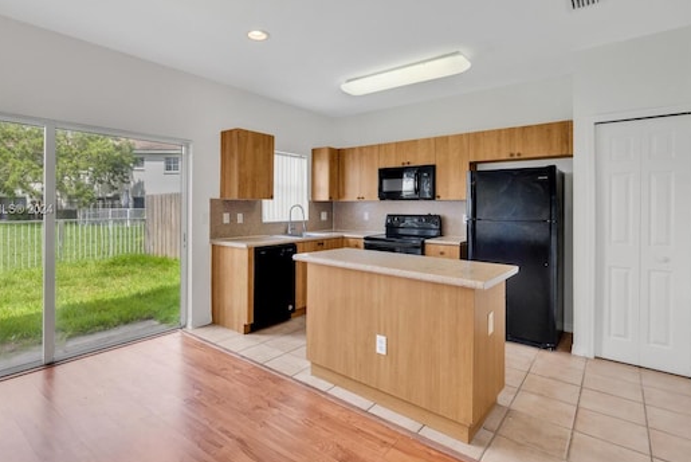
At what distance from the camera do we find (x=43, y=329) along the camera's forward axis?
2869 millimetres

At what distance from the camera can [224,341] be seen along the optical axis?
3582 millimetres

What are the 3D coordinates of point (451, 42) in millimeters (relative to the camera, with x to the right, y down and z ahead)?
(882, -1602, 3127)

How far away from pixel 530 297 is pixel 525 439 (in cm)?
167

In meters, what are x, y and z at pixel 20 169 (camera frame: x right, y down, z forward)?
(-2.60, -0.49, 2.69)

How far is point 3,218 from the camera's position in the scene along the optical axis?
263cm

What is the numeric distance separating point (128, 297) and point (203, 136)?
1848 millimetres

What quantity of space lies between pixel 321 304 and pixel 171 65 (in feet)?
9.13

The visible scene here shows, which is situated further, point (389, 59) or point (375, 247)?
point (375, 247)

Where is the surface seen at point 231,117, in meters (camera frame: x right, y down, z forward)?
(-1.36, -1.34, 4.18)

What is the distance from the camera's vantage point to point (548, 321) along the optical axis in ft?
11.9

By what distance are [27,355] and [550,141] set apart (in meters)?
5.14

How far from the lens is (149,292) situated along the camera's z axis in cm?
371

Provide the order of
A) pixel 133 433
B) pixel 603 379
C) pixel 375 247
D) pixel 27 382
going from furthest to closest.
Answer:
pixel 375 247, pixel 603 379, pixel 27 382, pixel 133 433

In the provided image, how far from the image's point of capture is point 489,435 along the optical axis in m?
2.30

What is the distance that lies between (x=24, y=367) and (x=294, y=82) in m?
3.62

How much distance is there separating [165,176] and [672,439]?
4.34m

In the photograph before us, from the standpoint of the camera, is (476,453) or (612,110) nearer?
(476,453)

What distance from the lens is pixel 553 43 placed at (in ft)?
10.5

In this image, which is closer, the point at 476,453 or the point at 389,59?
the point at 476,453

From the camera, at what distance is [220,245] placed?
3.98 meters

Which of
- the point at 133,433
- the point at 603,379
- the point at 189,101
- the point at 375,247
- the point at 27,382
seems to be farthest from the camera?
the point at 375,247

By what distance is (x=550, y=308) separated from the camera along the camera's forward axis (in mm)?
3596
